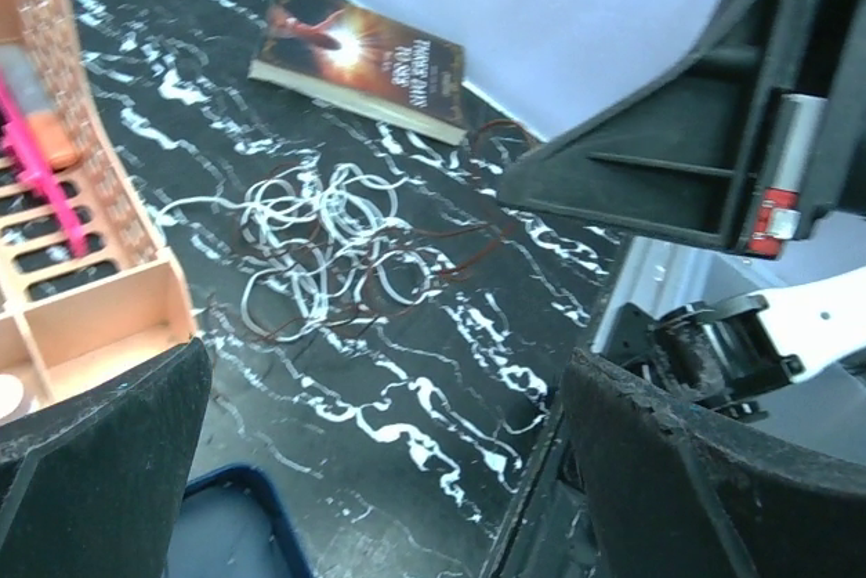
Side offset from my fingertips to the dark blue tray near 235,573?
Estimate: 3.5 inches to the left.
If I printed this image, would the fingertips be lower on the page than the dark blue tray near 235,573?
No.
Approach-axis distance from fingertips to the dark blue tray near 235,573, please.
I'd say 0.6 inches.
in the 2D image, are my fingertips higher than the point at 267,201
No.
